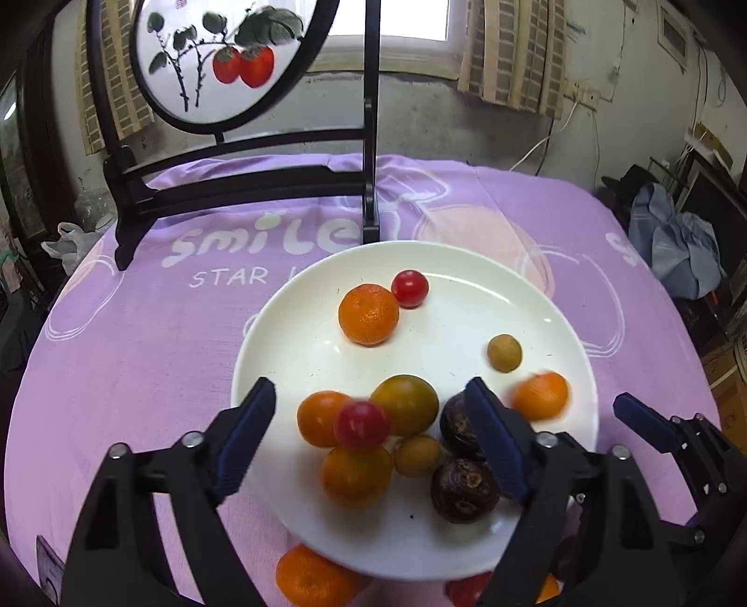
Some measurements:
The red tomato at column 362, row 424 is approximately 28 mm in width.
From the lens, the red tomato at column 362, row 424 is about 130 mm away.
The distance from the red tomato at column 362, row 424 to the white plate at column 297, row 344 is 98 mm.
